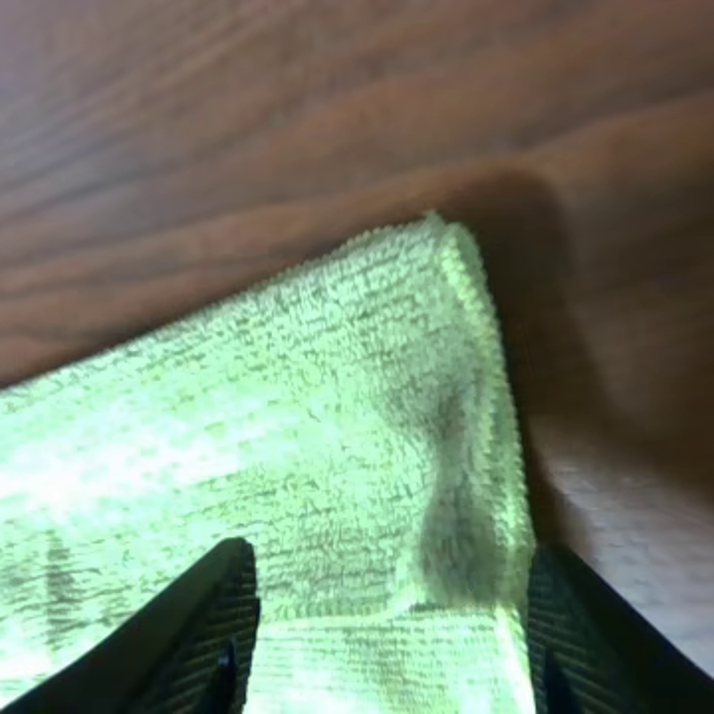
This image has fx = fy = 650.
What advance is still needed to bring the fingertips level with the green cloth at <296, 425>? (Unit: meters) About 0.051m.
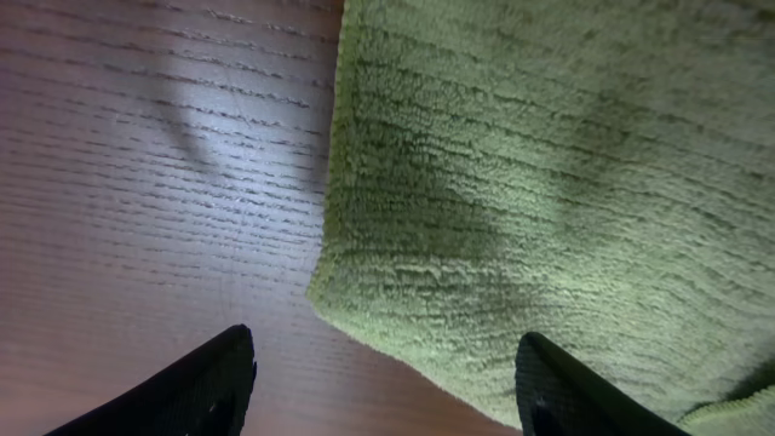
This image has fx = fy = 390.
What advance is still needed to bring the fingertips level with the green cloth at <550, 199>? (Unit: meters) About 0.032m.
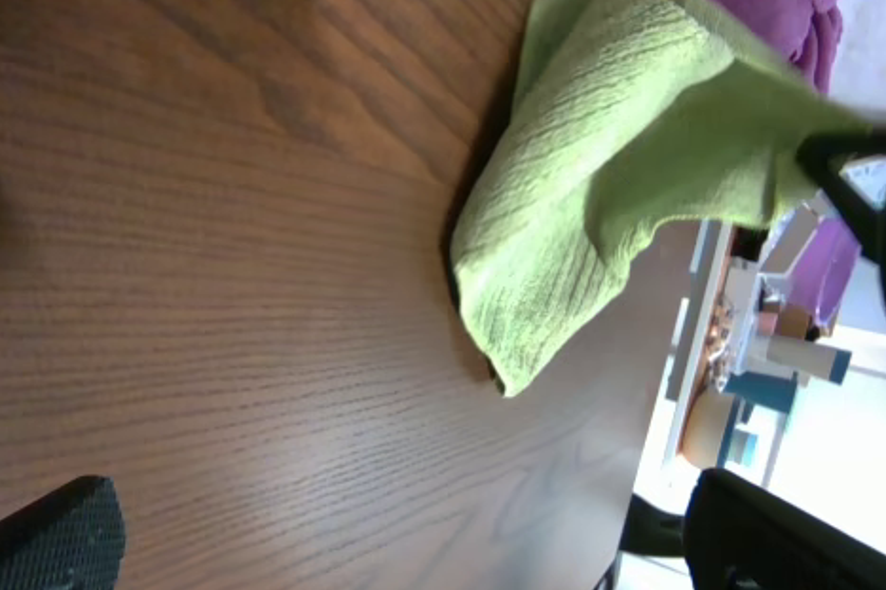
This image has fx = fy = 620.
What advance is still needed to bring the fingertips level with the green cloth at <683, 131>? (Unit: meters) About 0.284m.
